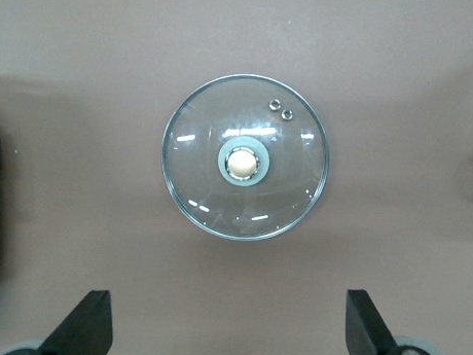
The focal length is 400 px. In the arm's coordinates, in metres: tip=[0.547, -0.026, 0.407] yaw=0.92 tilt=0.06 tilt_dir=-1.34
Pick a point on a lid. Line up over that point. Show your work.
Lid: at (245, 156)
Spot straight below the gripper: (259, 156)
Error right in the picture ≈ -0.018 m
Error up in the picture ≈ 0.000 m
Picture right, in the arm's axes = (cos(yaw), sin(yaw)) = (cos(0.92), sin(0.92)) = (0.606, 0.796)
Picture up, in the arm's axes = (-sin(yaw), cos(yaw)) = (-0.796, 0.606)
Move = error right × picture right + error up × picture up = -0.018 × (0.606, 0.796) + 0.000 × (-0.796, 0.606) = (-0.011, -0.014) m
New position = tip + move = (0.547, -0.026) + (-0.011, -0.014) = (0.536, -0.040) m
Distance to move = √((-0.011)² + (-0.014)²) = 0.018 m
Already lined up (within 0.02 m)? 0.018 < 0.02, so yes
